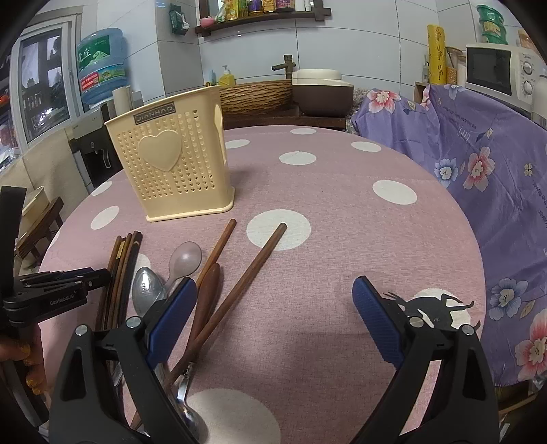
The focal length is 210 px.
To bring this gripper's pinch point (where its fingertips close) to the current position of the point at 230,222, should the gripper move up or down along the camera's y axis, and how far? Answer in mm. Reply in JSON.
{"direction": "up", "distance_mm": 35}

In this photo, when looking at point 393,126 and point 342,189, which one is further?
point 393,126

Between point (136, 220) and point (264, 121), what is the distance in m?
0.630

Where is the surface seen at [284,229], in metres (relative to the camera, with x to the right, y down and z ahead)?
(0.011, 0.009, 0.225)

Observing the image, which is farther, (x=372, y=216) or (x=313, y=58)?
(x=313, y=58)

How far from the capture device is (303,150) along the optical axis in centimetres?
41.6

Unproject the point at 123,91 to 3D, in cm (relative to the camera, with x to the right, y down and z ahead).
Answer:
(-62.0, -53.5, 57.7)

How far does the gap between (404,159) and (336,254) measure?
31.5 cm

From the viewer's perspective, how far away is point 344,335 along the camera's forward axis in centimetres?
13.3

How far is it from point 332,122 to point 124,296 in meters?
0.781

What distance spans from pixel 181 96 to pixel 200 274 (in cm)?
17.7

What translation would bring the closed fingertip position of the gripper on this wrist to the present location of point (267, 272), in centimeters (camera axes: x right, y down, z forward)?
(-0.7, 1.1, 5.7)

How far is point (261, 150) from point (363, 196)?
9.98 inches

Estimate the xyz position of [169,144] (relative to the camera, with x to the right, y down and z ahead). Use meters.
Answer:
(-0.115, -0.084, 0.201)

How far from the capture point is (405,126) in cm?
58.9

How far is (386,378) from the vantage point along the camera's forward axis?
3.88 inches

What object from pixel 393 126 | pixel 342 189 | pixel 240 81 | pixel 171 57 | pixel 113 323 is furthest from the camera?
pixel 240 81

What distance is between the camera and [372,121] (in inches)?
24.84

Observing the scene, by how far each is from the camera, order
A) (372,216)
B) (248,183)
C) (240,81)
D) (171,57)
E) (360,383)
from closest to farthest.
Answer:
(360,383)
(372,216)
(248,183)
(171,57)
(240,81)

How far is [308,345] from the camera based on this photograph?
0.130 meters

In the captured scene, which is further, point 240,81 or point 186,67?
point 240,81

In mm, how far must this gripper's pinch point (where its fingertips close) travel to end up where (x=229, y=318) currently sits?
59

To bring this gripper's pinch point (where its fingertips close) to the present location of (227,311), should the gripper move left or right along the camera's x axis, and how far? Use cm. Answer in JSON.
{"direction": "left", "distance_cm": 3.9}

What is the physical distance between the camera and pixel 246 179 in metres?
0.334

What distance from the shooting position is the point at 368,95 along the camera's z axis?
0.650 meters

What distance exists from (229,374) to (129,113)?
10.38 inches

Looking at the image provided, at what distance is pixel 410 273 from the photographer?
0.165 m
